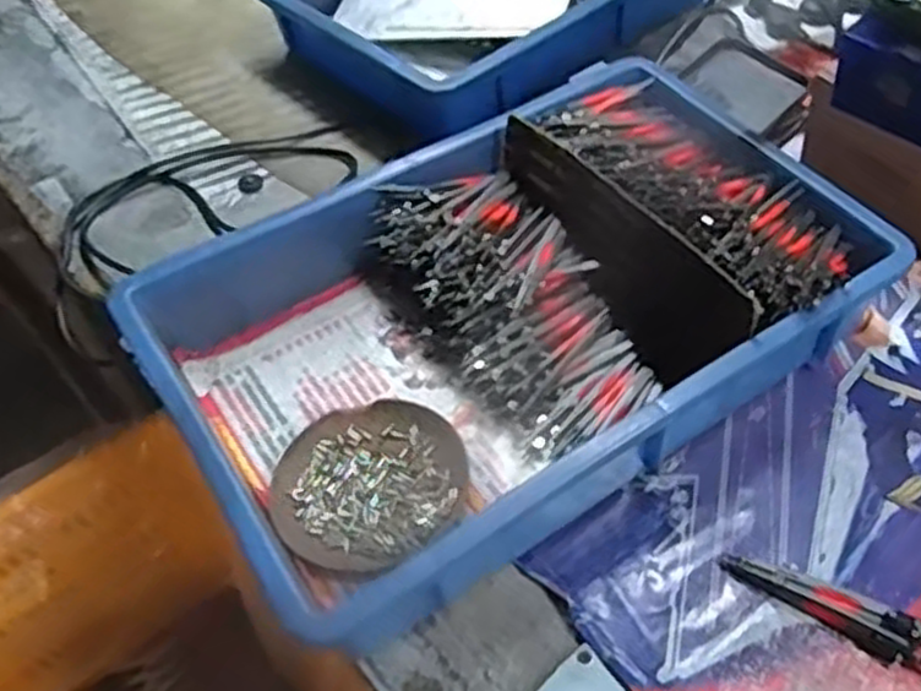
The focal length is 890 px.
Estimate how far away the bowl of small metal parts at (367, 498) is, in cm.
53.3
